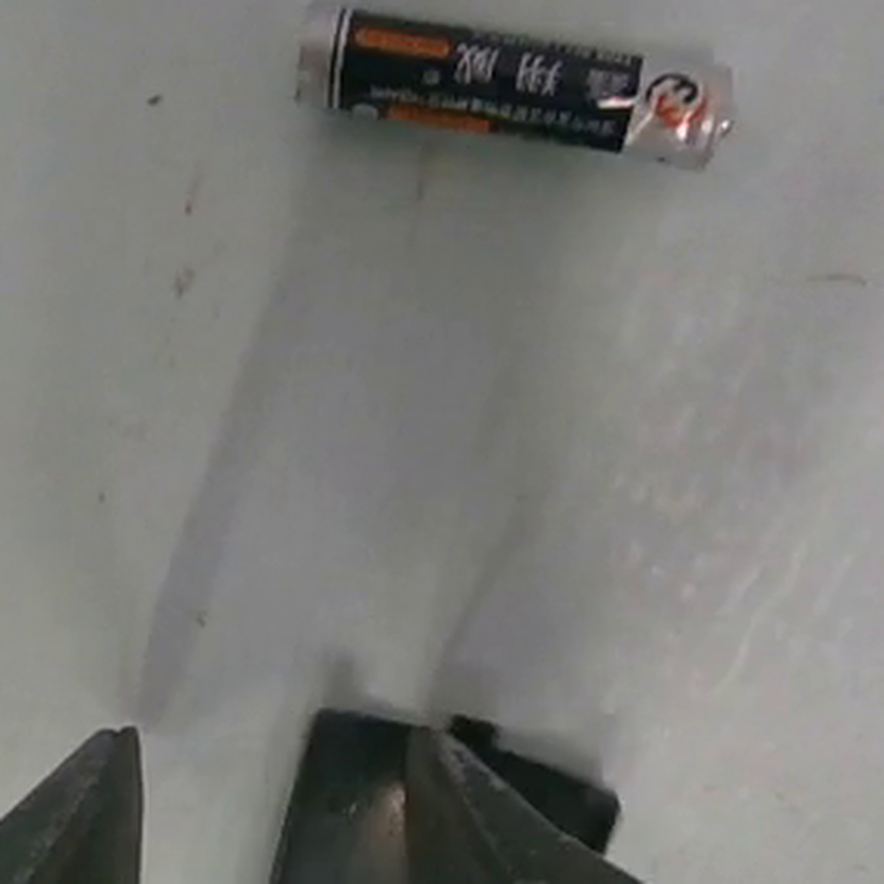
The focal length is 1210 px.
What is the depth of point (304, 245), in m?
0.13
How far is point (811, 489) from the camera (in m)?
0.14
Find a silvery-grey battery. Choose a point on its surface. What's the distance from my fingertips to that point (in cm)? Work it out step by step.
Where the fingertips would meet: at (272, 760), depth: about 14.9 cm
Silvery-grey battery: at (663, 106), depth: about 11.5 cm
Forward = object depth - fingertip depth = 11.5 - 14.9 = -3.4 cm
Right of the fingertips: about 3.8 cm
Down from the fingertips: about -6.6 cm
Straight-line distance = sqrt(forward^2 + right^2 + down^2) = sqrt((-3.4)^2 + 3.8^2 + (-6.6)^2) = 8.3 cm
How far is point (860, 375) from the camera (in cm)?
13.0
